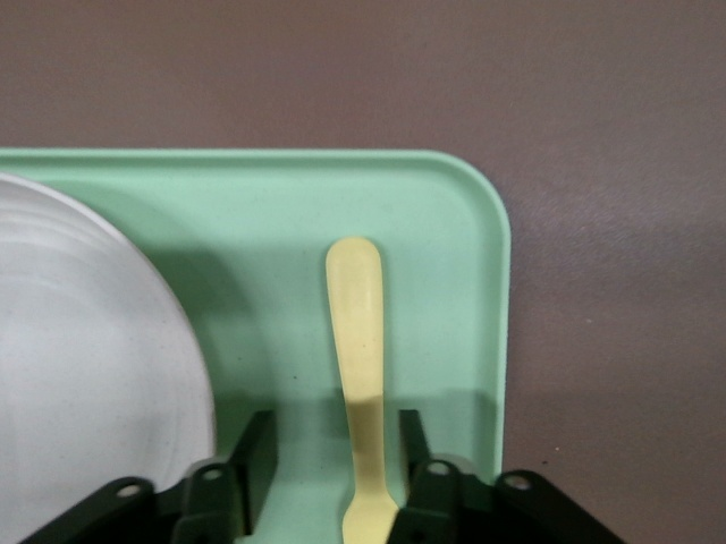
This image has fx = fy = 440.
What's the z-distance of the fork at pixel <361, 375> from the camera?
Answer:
17.2 cm
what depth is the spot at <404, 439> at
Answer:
13.8 cm
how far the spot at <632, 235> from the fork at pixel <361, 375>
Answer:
12.3 cm
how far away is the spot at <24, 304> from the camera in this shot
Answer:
18.6 cm
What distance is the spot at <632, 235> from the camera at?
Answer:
17.6 cm
